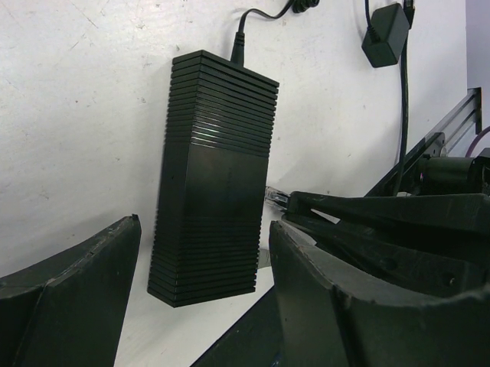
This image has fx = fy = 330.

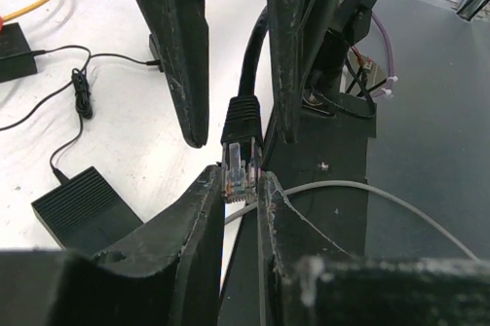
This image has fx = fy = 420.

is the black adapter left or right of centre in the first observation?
right
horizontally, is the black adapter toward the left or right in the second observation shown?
left
